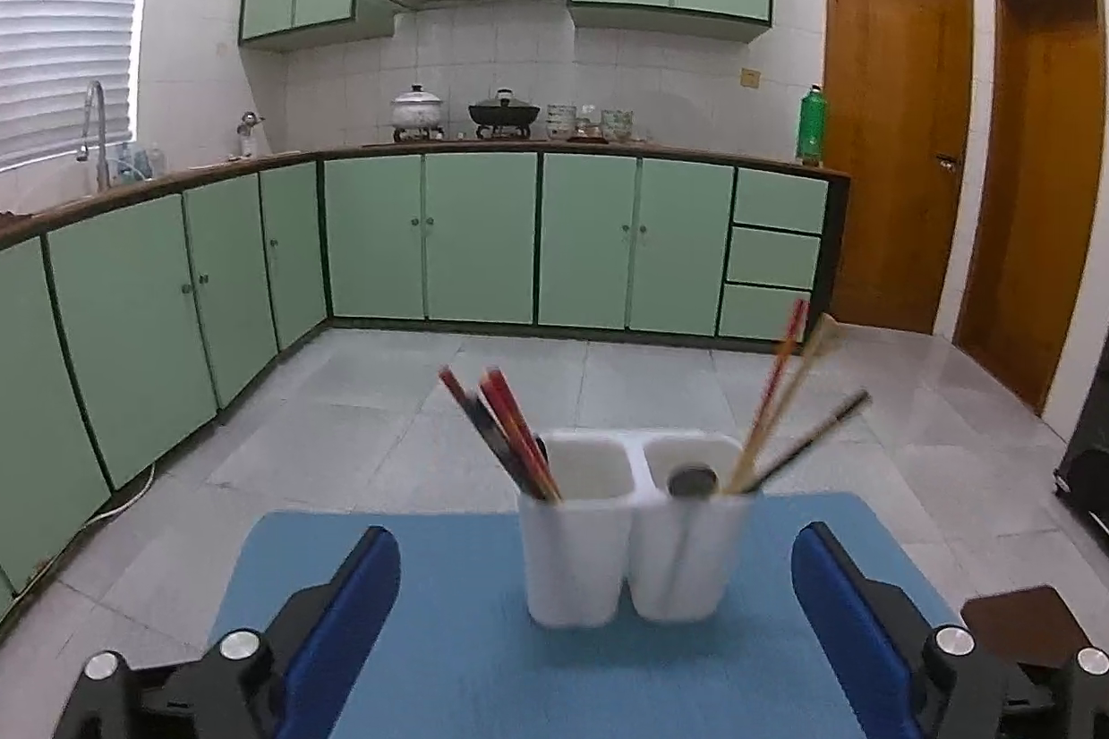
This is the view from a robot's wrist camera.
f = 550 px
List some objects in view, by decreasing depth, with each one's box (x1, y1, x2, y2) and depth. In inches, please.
white pot: [391, 85, 444, 129], 79.0 in
green bottle: [797, 84, 827, 165], 74.9 in
black utensil: [667, 463, 719, 499], 12.0 in
wooden chopstick: [480, 371, 560, 500], 9.6 in

